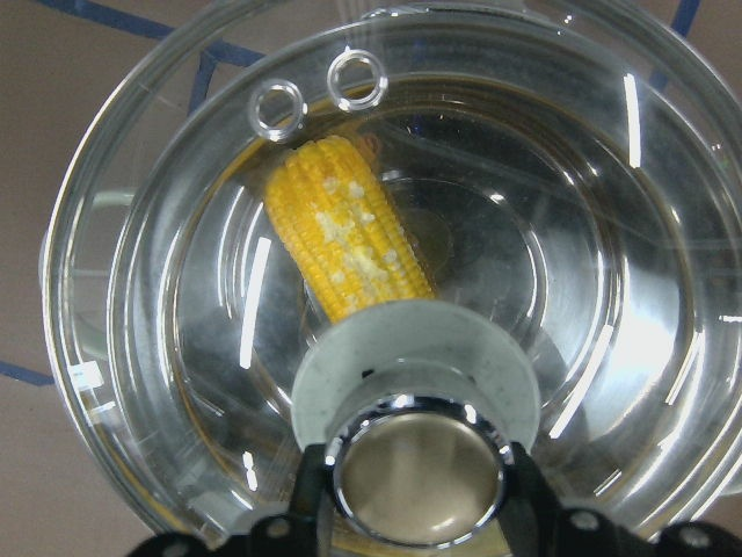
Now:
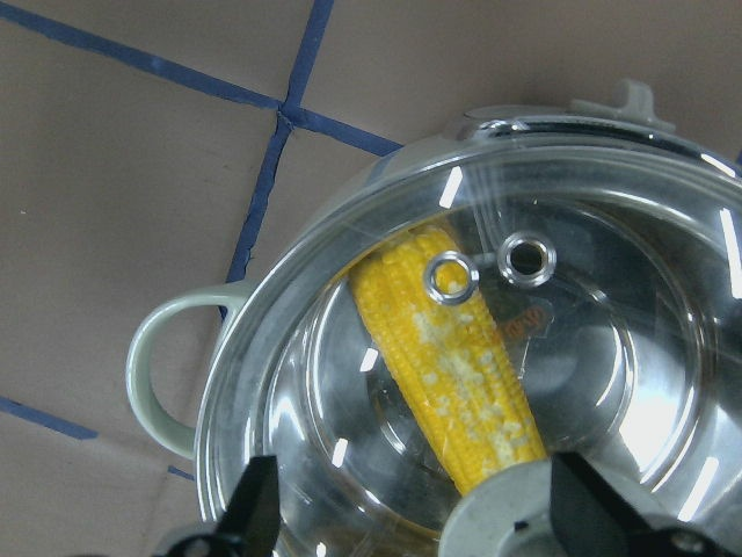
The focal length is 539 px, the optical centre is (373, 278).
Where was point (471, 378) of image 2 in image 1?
[377, 274]
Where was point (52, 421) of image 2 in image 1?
[11, 369]
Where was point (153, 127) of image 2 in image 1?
[82, 69]
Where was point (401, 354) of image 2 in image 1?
[307, 253]
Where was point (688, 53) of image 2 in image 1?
out of view
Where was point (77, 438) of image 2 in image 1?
[35, 384]
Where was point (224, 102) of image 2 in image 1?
[148, 40]
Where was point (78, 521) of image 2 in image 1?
[44, 466]
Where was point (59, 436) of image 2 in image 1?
[18, 384]
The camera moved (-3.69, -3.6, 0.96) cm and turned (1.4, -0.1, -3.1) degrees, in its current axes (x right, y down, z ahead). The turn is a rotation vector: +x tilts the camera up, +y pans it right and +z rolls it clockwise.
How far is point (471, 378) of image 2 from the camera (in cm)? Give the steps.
Match in image 1: (377, 274)
Lens distortion: small
Corrected for the turn = (377, 274) rotated by (-1.4, 0.1, 3.1) degrees = (378, 287)
Parallax in x = 378 − 471 = -93 px
Pixels from centre = 378 − 373 = 5 px
Depth = (focal length × move right − pixels from centre × move ahead) / parallax = (539 × (-3.69) − 5 × 0.96) / (-93) = (-1988.91 − 4.8) / (-93) = -1993.71 / (-93) = 21.4 cm
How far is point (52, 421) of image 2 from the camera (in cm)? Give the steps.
Match in image 1: (11, 369)
Lens distortion: small
Corrected for the turn = (11, 369) rotated by (-1.4, 0.1, 3.1) degrees = (6, 363)
Parallax in y = 363 − 421 = -58 px
Pixels from centre = 363 − 278 = 85 px
Depth = (focal length × move down − pixels from centre × move ahead) / parallax = (539 × (-3.6) − 85 × 0.96) / (-58) = (-1940.4 − 81.6) / (-58) = -2022 / (-58) = 34.9 cm
